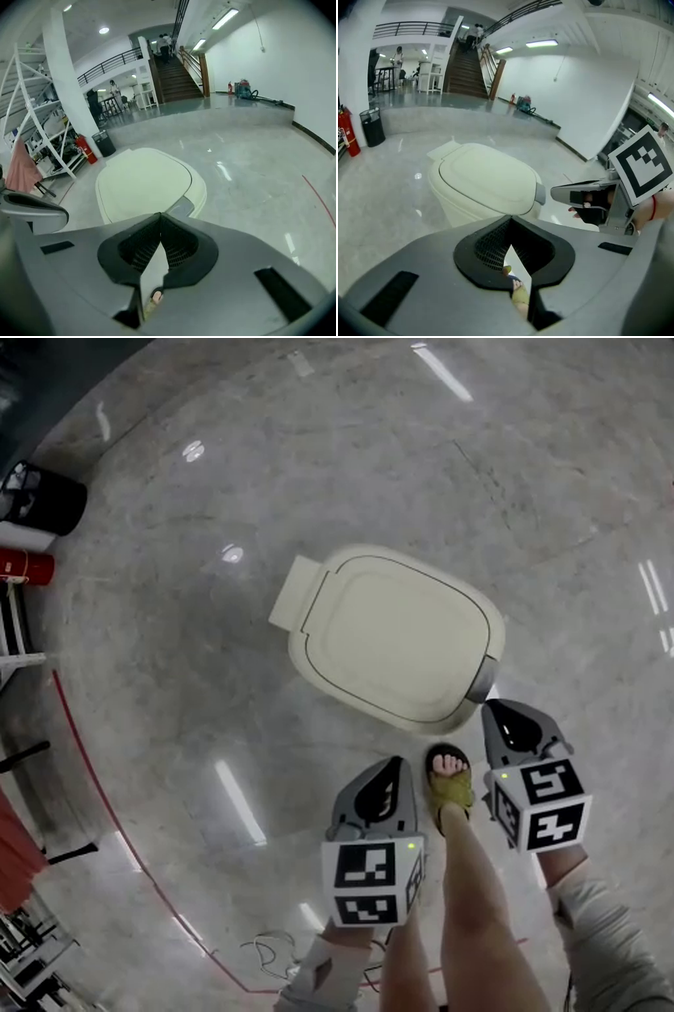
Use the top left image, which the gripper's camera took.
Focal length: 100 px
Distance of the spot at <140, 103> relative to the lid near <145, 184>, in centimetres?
About 271.2 cm.
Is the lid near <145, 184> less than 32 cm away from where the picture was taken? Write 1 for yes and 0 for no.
1
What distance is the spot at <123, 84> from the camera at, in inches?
About 200.8 in.
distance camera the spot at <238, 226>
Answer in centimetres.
About 39.8 cm.
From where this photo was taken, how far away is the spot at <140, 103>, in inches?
About 87.3 in.
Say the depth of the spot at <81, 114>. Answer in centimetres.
About 93.0 cm.
